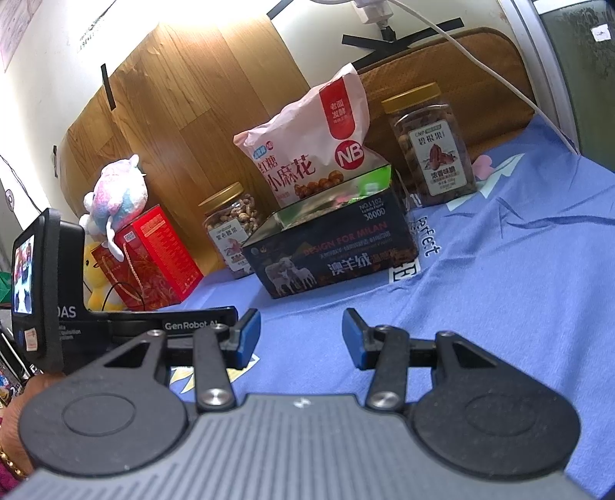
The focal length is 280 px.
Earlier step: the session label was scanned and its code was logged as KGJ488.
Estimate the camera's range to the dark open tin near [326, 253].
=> roughly 31.5 centimeters
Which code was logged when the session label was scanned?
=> The session label's code was logged as KGJ488.
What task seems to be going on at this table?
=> Demonstrating grippers with packaged snacks
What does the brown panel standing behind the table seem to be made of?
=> Wood
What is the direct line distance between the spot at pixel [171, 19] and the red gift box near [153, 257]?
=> roughly 47.5 centimeters
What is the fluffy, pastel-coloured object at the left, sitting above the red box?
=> A plush toy
